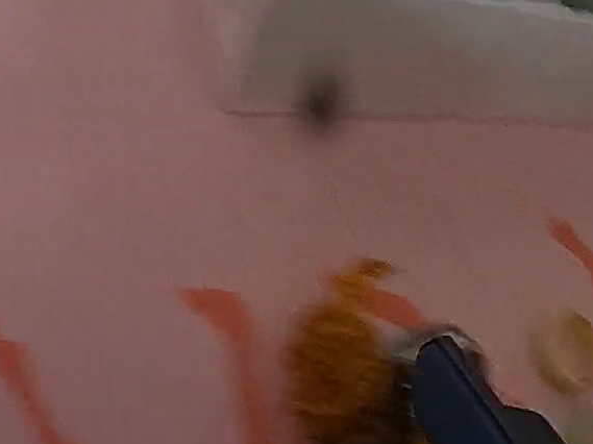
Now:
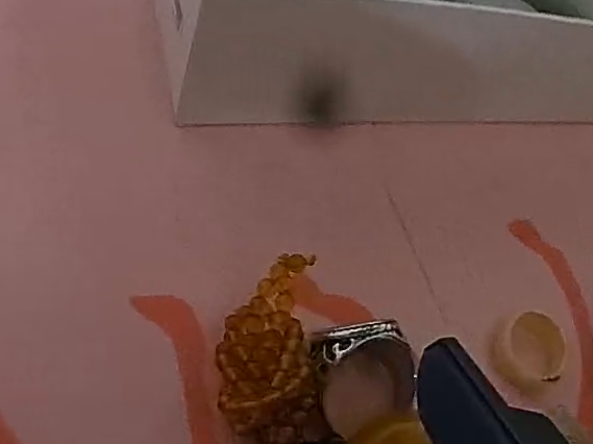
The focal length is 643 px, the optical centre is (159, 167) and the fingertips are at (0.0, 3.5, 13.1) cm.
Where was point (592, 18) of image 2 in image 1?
out of view
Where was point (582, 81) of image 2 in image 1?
out of view
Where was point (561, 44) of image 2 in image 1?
out of view
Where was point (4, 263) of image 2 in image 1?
[50, 252]
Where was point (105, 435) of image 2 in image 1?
[157, 431]
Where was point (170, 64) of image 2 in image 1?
[219, 51]
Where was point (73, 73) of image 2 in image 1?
[117, 57]
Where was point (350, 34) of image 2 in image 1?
[401, 27]
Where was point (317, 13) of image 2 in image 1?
[369, 4]
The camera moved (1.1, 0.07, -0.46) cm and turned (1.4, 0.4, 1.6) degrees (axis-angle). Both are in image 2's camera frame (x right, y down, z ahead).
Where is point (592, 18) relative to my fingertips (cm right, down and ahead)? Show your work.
In image 1: out of view, so can't triangulate
Depth ≈ 21.4 cm
Right of the camera ≈ 17.7 cm
Down from the camera ≈ -6.1 cm
Offset = (right, down, depth) - fingertips = (17.7, -6.1, 21.4) - (0.0, 3.5, 13.1) = (17.7, -9.6, 8.3) cm
Between the fingers? no
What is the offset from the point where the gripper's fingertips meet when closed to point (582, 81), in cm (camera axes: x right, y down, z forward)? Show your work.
In image 1: out of view, so can't triangulate
Depth ≈ 17.6 cm
Right of the camera ≈ 13.8 cm
Down from the camera ≈ -2.8 cm
Offset = (right, down, depth) - fingertips = (13.8, -2.8, 17.6) - (0.0, 3.5, 13.1) = (13.8, -6.3, 4.5) cm
Between the fingers? no
